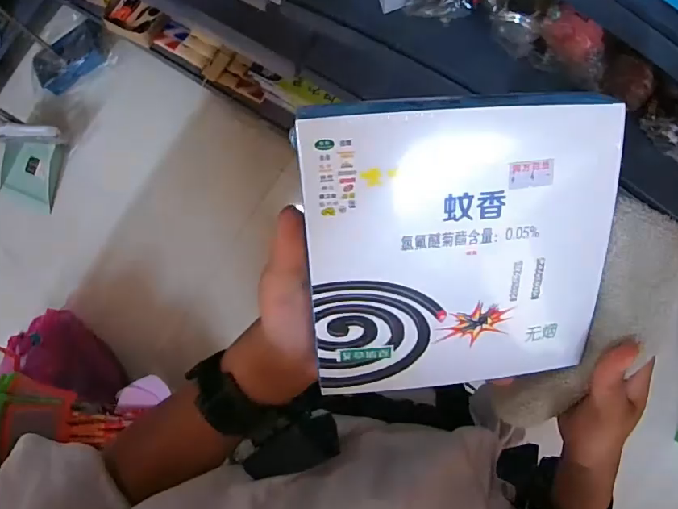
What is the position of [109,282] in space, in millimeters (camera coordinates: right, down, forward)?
(-860, 120, 1739)

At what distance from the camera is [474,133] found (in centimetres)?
19.3

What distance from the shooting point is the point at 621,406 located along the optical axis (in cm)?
24.0

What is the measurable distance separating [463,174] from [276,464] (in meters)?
0.23

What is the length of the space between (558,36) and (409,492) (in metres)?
0.52

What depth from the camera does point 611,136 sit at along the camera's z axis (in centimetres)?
19.3

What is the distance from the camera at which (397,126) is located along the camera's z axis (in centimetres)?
19.1

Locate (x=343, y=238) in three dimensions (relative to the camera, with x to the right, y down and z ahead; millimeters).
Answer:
(2, -7, 213)

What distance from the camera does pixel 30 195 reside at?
1.55 m

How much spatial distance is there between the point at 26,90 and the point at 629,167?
1.91 meters

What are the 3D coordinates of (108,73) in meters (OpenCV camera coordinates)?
(-0.761, -0.594, 1.445)

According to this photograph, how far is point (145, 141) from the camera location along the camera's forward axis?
155.4 cm

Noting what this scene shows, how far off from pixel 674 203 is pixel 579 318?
577mm

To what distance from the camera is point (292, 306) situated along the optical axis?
24.6 cm

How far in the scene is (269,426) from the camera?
31.2 cm

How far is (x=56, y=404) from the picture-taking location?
33.66 inches
